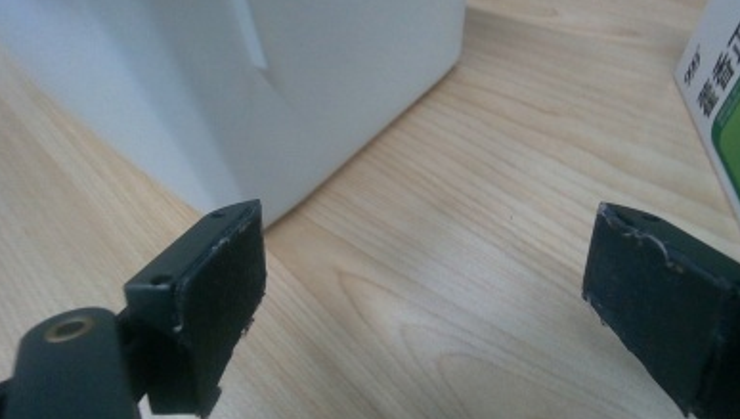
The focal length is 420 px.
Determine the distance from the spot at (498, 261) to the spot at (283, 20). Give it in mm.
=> 107
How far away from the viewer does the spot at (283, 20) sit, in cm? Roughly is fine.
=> 12
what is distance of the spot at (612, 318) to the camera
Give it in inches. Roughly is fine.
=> 3
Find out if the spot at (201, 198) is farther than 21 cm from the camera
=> no
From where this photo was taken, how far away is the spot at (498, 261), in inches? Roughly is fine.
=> 6
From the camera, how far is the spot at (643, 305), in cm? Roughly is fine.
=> 8
